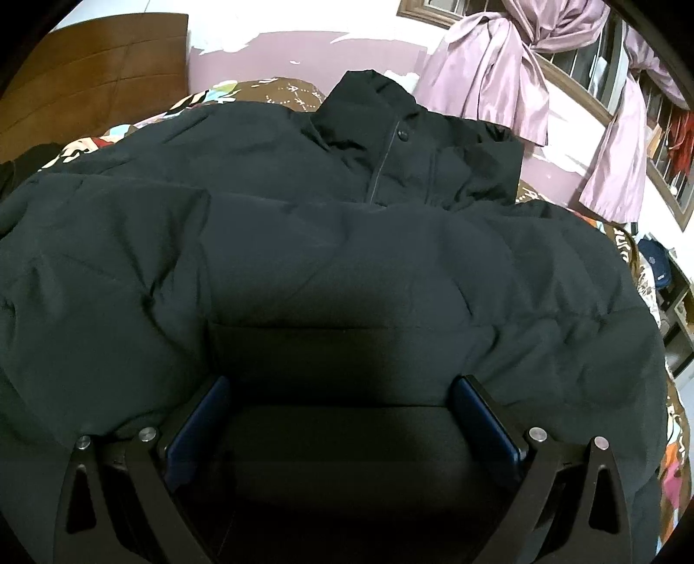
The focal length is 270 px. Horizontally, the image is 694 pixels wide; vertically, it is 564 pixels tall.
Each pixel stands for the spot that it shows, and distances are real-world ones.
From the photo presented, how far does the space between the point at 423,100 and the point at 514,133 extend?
12.73 inches

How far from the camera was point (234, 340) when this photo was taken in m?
0.092

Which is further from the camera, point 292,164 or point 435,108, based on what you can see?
point 435,108

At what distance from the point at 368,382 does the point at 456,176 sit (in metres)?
0.225

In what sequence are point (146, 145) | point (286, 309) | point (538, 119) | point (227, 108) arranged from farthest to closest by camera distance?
1. point (538, 119)
2. point (227, 108)
3. point (146, 145)
4. point (286, 309)

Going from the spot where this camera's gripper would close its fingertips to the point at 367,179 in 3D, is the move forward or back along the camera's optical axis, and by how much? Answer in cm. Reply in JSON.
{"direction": "forward", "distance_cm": 8.6}

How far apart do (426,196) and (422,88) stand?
0.752m

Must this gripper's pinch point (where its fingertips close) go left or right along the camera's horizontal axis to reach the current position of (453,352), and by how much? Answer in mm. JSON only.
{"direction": "right", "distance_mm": 43}

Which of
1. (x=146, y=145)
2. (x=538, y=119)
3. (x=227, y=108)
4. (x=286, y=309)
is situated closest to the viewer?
(x=286, y=309)

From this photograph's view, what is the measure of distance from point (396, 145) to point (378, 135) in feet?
0.065

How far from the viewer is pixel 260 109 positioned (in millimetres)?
209

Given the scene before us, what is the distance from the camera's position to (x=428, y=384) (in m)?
0.095

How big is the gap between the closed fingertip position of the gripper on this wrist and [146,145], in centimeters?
21.6

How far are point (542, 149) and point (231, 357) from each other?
1.114 m

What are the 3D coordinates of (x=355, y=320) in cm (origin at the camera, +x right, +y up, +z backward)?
(0.4, -0.7, -9.5)

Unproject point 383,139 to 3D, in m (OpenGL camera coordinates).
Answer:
(0.038, 0.153, -0.216)

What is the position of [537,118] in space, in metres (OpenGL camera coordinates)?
(0.641, 0.606, -0.542)

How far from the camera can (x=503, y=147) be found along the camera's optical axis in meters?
0.208

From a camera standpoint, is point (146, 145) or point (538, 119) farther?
point (538, 119)

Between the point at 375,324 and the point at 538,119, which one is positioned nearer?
the point at 375,324

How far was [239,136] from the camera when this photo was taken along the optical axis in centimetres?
16.8

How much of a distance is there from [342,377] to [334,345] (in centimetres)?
1.2

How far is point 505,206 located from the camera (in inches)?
8.08

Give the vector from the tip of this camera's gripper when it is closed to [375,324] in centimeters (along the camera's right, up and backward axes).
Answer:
(1.0, 2.8, 3.4)

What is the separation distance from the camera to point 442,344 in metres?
0.098

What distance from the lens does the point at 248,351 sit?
9.1 centimetres

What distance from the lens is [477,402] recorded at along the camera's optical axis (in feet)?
0.263
